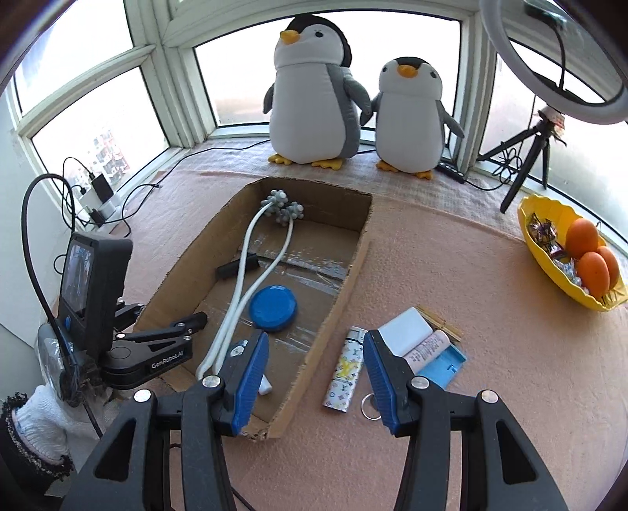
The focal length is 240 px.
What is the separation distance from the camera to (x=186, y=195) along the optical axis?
1.380 ft

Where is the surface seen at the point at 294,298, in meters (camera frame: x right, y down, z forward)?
(-0.021, 0.025, 0.245)

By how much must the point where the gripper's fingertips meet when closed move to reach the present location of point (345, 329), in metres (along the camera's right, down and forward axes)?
(0.029, 0.018, 0.107)

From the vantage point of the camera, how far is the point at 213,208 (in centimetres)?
37.9

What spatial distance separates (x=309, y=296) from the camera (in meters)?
0.256

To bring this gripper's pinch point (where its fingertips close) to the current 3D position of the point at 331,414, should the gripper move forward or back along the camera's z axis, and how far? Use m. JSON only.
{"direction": "forward", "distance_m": 0.060}

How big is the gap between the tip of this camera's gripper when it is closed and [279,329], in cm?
10.9

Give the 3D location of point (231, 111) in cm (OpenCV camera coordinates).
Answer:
(-23.4, -45.2, 53.7)

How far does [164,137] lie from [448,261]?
2.546ft

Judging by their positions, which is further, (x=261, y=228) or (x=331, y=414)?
(x=261, y=228)

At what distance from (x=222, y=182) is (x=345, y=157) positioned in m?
0.239

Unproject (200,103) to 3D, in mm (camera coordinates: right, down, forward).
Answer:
(-323, -477, 501)

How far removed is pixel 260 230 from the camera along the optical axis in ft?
1.052

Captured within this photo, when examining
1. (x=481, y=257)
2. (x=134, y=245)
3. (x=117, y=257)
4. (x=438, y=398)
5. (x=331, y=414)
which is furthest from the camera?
(x=134, y=245)

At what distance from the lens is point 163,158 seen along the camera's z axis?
21.22 inches

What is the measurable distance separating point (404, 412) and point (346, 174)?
0.396m

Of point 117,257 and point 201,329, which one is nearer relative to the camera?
point 117,257

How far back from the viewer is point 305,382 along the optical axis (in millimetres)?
188

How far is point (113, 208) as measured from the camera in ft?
1.308

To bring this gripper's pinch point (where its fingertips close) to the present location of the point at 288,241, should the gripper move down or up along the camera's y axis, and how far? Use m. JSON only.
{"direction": "up", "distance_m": 0.075}

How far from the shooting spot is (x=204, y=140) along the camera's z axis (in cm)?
59.6

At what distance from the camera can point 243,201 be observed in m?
0.298

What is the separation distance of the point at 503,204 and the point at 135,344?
51.3 centimetres

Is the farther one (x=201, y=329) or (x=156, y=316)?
(x=201, y=329)

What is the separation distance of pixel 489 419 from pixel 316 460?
0.172 meters

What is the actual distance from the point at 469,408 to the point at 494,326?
0.694 feet

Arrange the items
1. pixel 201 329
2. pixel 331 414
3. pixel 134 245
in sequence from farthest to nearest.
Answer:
pixel 134 245
pixel 201 329
pixel 331 414
